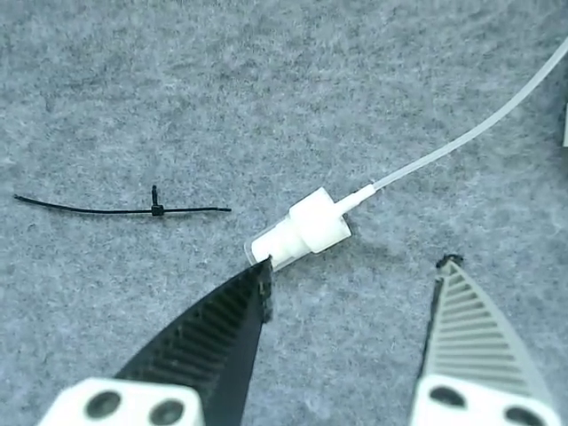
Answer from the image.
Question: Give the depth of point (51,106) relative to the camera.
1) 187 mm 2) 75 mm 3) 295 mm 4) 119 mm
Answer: 1)

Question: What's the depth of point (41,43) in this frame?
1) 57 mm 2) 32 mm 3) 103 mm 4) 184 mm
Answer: 4)

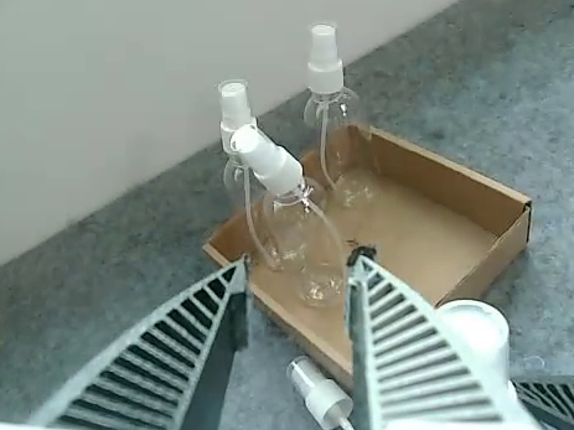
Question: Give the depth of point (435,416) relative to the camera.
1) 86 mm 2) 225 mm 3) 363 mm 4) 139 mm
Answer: 1)

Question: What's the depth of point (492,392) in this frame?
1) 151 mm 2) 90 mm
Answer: 2)

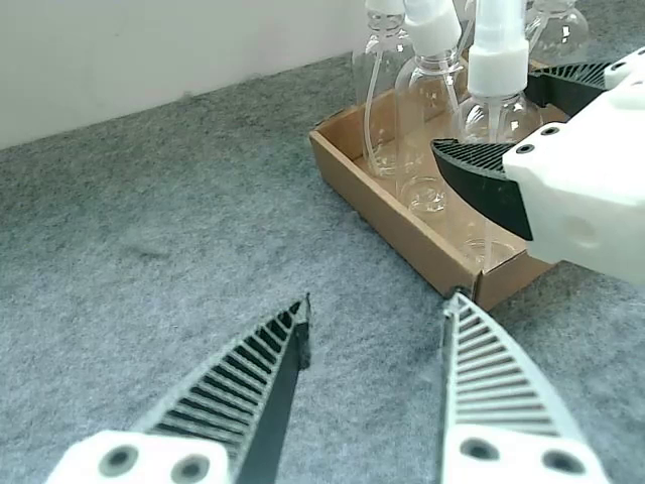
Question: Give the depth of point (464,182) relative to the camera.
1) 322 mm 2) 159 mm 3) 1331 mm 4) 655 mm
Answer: 2)

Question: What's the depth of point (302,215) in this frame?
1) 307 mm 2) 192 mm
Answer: 1)

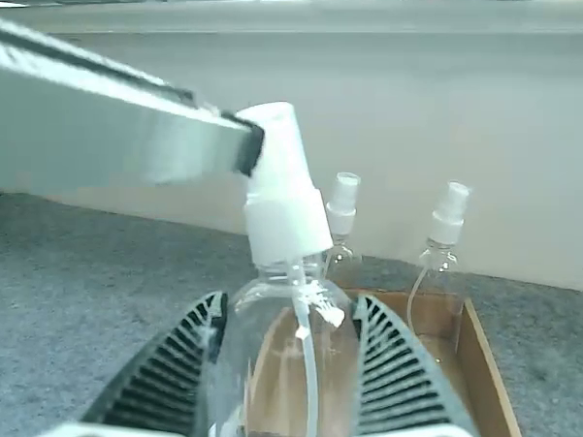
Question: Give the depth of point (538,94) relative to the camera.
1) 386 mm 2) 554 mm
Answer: 1)

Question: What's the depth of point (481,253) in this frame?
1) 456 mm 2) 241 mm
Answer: 1)

